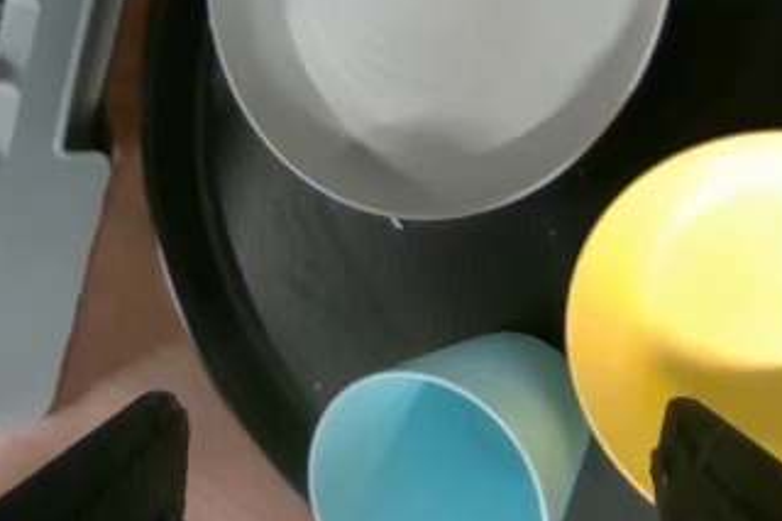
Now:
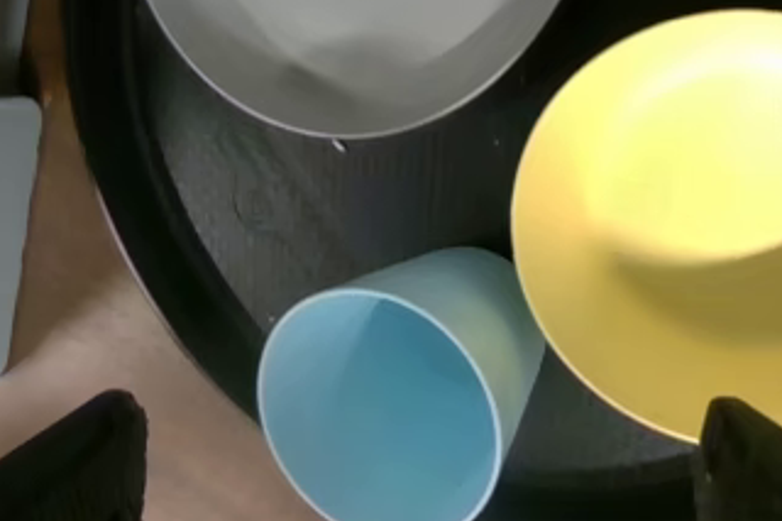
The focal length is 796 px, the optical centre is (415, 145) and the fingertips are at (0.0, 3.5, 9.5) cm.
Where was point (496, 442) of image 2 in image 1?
out of view
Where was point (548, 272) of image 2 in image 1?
[599, 366]
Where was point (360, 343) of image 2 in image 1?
[409, 424]
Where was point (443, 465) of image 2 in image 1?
out of view
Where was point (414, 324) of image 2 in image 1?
[464, 408]
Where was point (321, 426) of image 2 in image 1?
[368, 507]
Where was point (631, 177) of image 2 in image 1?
[685, 280]
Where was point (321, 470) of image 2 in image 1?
out of view
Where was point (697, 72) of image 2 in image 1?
[756, 186]
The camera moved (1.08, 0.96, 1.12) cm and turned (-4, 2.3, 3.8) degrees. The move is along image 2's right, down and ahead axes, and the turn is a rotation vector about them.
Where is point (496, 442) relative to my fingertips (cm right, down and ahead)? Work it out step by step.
Same point in image 1: out of view, so can't triangulate
Depth by eye ≈ 20.6 cm
Right of the camera = (x - centre x) × depth / focal length = (496 - 415) × 20.6 / 796 = 2.1 cm
Down from the camera = (y - centre y) × depth / focal length = (442 - 145) × 20.6 / 796 = 7.7 cm
Offset = (right, down, depth) - fingertips = (2.1, 7.7, 20.6) - (0.0, 3.5, 9.5) = (2.1, 4.2, 11.1) cm
Would closing now pinch that exact spot? no
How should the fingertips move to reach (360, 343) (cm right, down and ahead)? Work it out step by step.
Same point in image 1: (409, 424)
Lens distortion: small
Without the rotation = (409, 424) rotated by (4, -2.3, -3.8) degrees = (394, 364)
Disparity in x = 394 - 360 = 34 px
Pixels from centre = 394 - 415 = -21 px
Depth = (focal length × move right - pixels from centre × move ahead) / disparity = (796 × 1.08 - (-21) × 1.12) / 34 = (859.68 - (-23.52)) / 34 = 883.2 / 34 = 26.0 cm
Right of the camera = (x - centre x) × depth / focal length = (360 - 415) × 26.0 / 796 = -1.8 cm
Down from the camera = (y - centre y) × depth / focal length = (343 - 145) × 26.0 / 796 = 6.5 cm
Offset = (right, down, depth) - fingertips = (-1.8, 6.5, 26.0) - (0.0, 3.5, 9.5) = (-1.8, 3.0, 16.5) cm
Would closing now pinch that exact spot? no
